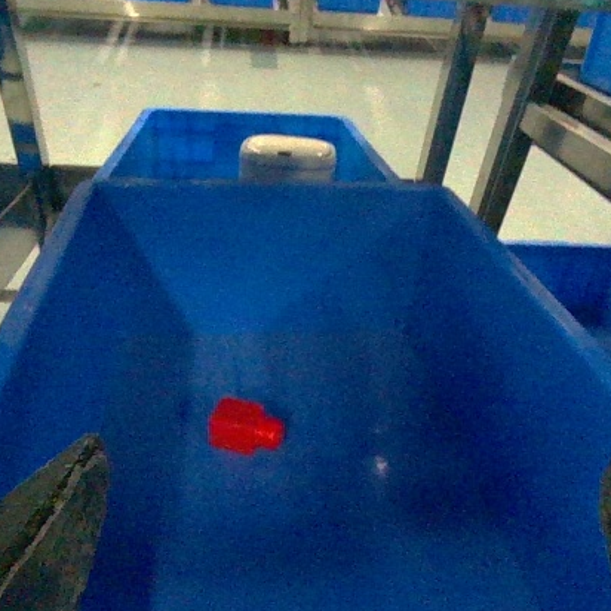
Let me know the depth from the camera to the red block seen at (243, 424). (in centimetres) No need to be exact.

49 centimetres

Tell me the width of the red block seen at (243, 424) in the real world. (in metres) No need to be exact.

0.04 metres

